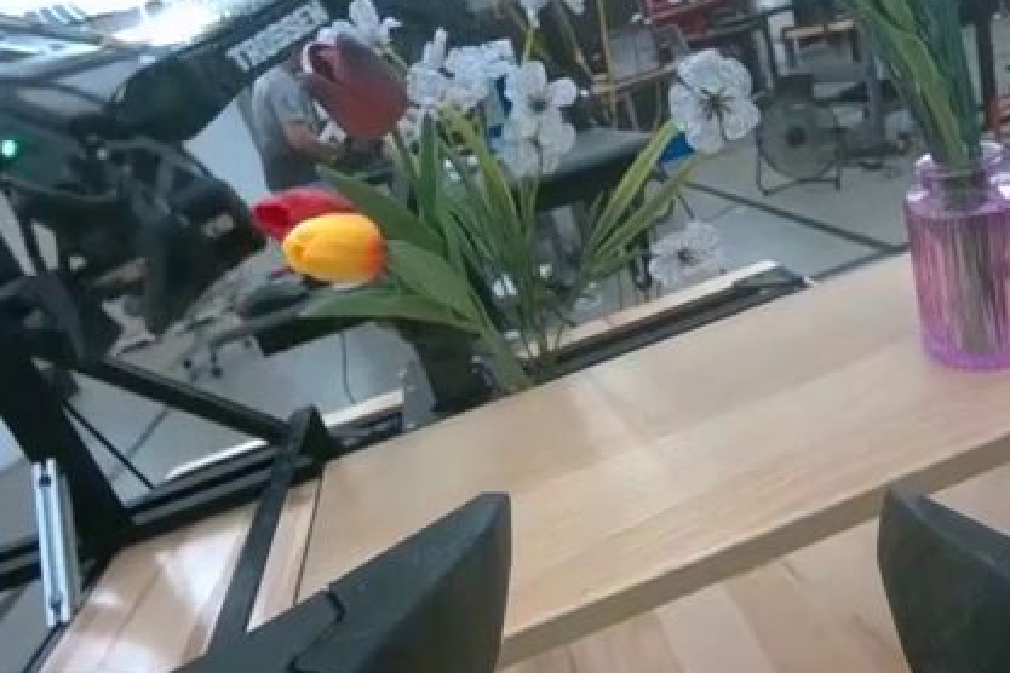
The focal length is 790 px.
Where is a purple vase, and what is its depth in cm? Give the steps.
Position in the image: (967, 214)
Endpoints: (961, 170), (982, 368)
Size in pixels = sqrt((982 - 961)^2 + (368 - 170)^2) = 199 px
True size: about 7.8 cm
Distance = focal length * true size / size in pixels = 790 * 7.8 / 199 = 31.0 cm
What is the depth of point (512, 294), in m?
0.447
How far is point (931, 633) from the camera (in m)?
0.091
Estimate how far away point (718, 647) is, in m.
0.423
